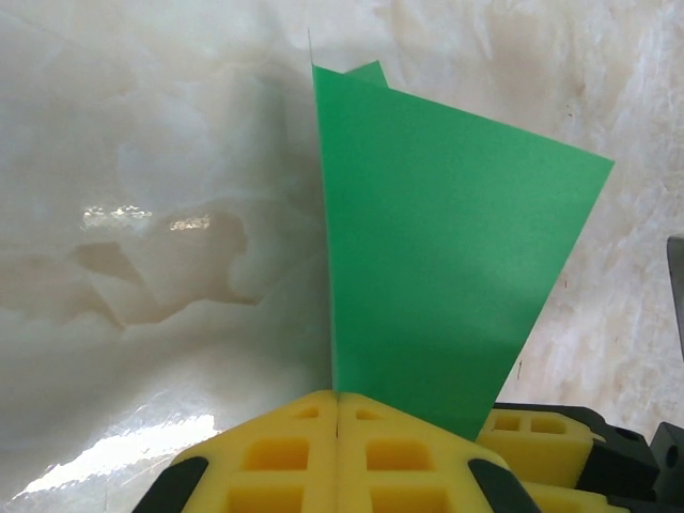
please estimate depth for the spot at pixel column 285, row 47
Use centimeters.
It's roughly 11.2 cm from the lens.
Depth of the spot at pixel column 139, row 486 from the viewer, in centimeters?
Approximately 10.3 cm.
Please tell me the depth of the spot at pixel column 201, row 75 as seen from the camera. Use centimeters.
Maybe 10.0 cm.
